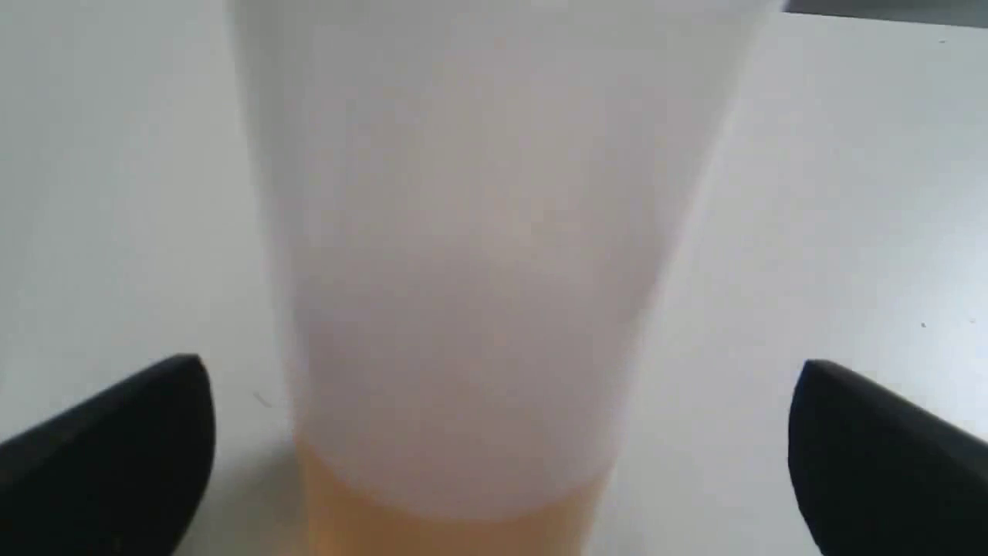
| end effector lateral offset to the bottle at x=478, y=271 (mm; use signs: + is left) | +9 |
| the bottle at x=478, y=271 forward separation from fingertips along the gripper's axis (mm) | 108 |
